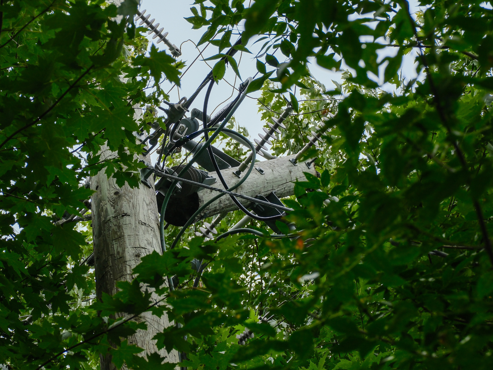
Prompt: the wooden utility pole located at (124,247) how wide
Give it in centimetres. Answer in JSON.
Response: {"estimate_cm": 27.8}

Prompt: What's the camera depth reading for the wooden utility pole located at (124,247)? Give it in centimetres. Answer in JSON.
Response: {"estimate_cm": 191.2}

Prompt: Let me check the distance from the thin twig located at (479,217) to the tree branch located at (34,120). Give it in centimetres. Answer in JSON.
Response: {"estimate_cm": 98.0}

Prompt: Give me the depth of the tree branch located at (34,120). Give it in centimetres. Answer in JSON.
Response: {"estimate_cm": 113.2}

